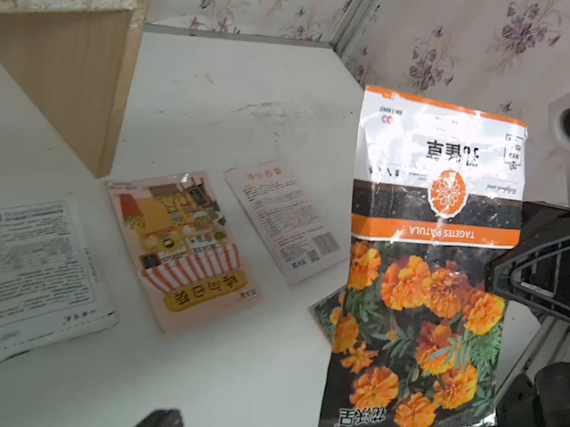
Ranking the point at 23,291 and the point at 415,20 by depth, the farther comes out as the point at 415,20.
From the lens, the point at 408,63 is about 0.87 m away.
Looking through the camera, the point at 71,260 is about 0.44 m away.
